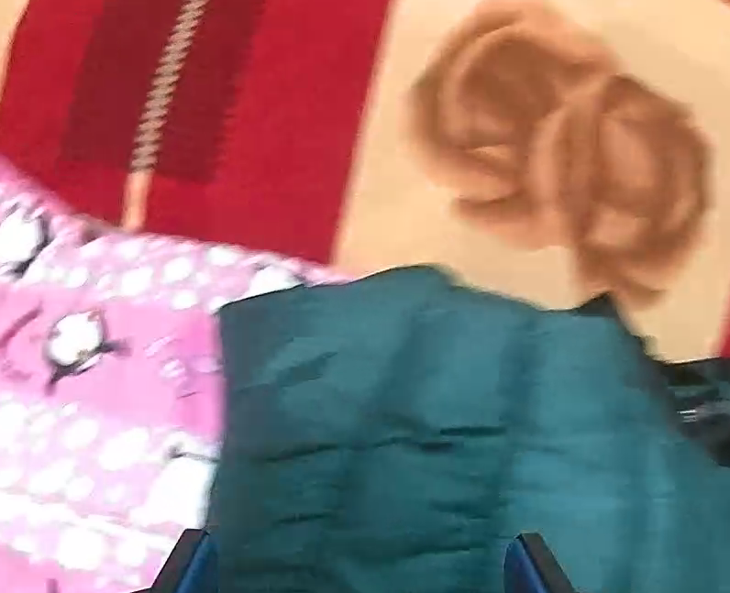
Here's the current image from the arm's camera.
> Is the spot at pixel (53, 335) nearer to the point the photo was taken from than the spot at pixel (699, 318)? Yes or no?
yes
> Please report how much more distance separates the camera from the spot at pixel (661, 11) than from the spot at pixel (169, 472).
approx. 0.089 m
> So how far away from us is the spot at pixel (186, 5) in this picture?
approx. 0.339 m
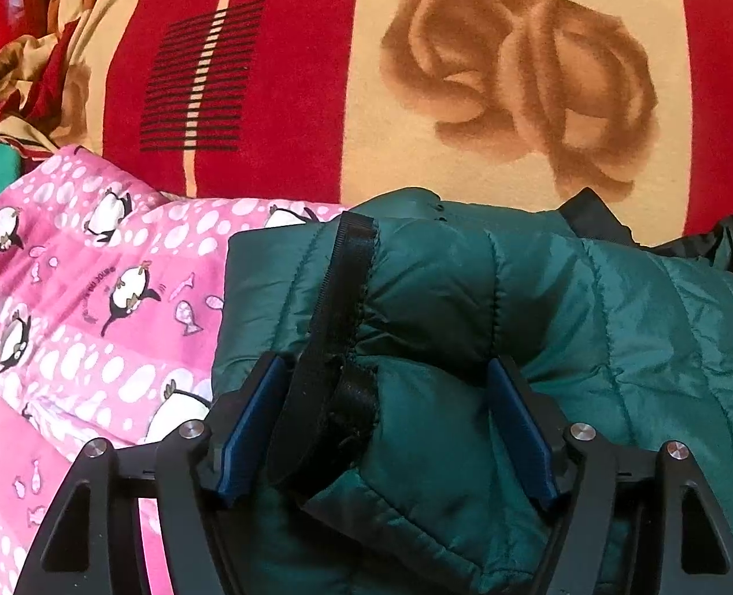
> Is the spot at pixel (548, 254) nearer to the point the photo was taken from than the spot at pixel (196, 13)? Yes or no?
yes
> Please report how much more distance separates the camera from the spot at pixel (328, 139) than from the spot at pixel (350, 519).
approx. 0.154 m
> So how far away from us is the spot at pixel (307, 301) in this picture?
approx. 0.127 m
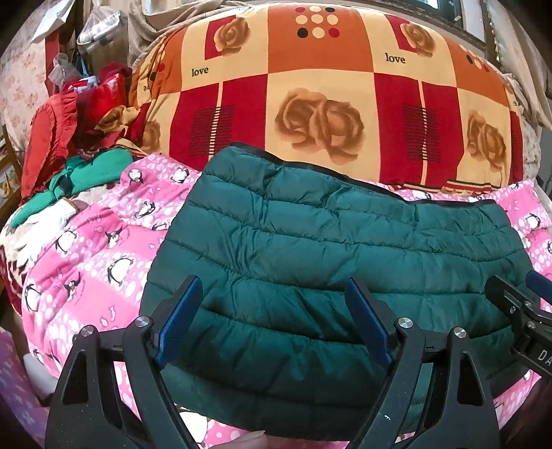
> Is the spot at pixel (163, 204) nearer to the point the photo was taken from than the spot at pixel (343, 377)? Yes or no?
no
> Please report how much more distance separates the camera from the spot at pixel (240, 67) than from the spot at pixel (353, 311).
approx. 0.335 m
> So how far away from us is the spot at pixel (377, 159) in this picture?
approx. 0.421 m
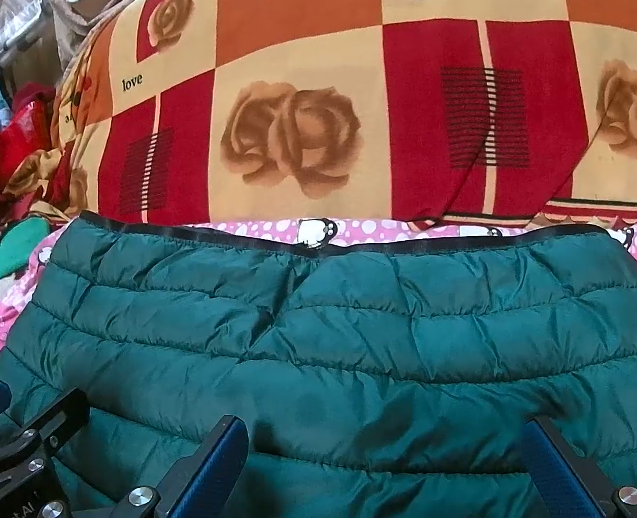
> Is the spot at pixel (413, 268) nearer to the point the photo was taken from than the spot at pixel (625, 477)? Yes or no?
no
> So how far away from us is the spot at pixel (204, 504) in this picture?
approx. 0.074 m
